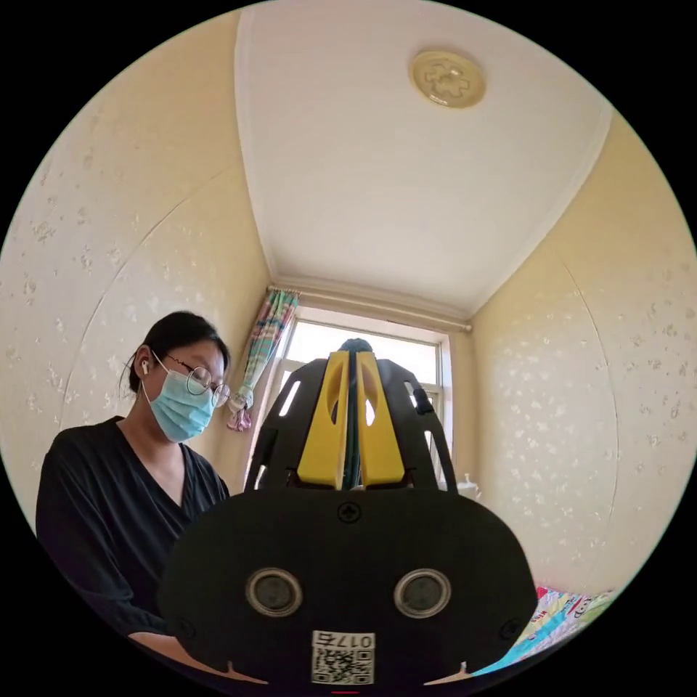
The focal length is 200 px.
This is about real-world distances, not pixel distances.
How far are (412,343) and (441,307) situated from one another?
593 millimetres

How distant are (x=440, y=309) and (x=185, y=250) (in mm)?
2611

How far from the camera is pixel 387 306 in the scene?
2.298 m

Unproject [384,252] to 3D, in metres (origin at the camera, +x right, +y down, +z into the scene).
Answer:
(0.342, -0.981, 1.824)

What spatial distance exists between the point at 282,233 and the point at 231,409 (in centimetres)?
177.0

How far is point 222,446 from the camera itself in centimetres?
168.4

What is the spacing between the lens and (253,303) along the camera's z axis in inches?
77.27

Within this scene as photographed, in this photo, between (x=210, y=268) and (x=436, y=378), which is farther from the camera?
(x=436, y=378)

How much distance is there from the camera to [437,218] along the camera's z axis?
1372 mm

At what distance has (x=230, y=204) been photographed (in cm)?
115.1

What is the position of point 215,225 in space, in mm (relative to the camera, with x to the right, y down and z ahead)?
(-946, -906, 1091)

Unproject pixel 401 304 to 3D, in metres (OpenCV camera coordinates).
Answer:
(0.625, -0.585, 2.363)

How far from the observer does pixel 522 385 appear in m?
1.391

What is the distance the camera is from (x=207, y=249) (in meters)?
1.089

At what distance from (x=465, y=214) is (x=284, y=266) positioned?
1916mm

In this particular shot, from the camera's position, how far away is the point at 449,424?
6.329 feet

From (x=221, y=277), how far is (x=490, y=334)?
8.760ft

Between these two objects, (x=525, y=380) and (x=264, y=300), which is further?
(x=264, y=300)

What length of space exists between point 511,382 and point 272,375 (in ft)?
7.817

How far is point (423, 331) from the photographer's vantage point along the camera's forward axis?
2.355 metres
